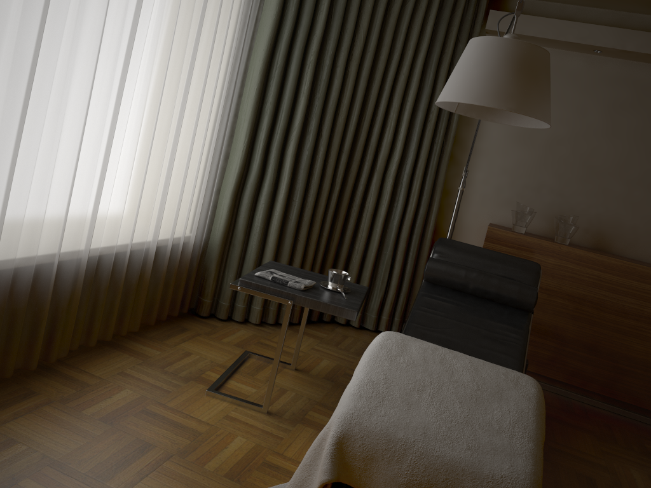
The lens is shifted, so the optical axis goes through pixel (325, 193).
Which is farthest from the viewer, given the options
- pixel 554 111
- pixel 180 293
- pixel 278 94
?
pixel 554 111

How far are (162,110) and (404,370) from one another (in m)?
1.60

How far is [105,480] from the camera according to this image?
5.60ft

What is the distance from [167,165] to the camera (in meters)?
2.72

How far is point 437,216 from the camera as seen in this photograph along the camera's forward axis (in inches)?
153

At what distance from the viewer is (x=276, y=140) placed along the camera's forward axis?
10.7ft

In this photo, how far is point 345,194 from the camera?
361 cm

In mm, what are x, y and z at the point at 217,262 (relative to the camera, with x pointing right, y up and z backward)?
(-632, -400, -3273)

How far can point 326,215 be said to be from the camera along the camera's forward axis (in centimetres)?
357

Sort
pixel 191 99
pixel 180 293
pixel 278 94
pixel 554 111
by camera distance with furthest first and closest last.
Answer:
pixel 554 111 → pixel 278 94 → pixel 180 293 → pixel 191 99

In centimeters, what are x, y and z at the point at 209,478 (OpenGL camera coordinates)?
(-38, -93, -183)

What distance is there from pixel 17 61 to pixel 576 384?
11.1 ft

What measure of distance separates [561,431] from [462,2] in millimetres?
2632

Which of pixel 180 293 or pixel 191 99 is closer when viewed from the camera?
pixel 191 99

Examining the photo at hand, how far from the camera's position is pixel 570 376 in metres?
3.42

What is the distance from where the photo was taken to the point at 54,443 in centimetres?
182

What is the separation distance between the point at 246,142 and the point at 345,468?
1.97m

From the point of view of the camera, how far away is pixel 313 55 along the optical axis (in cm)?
327

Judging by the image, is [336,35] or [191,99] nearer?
[191,99]

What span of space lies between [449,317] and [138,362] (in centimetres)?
149

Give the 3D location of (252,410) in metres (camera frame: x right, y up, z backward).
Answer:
(-0.30, -0.91, -2.35)

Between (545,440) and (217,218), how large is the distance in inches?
81.9
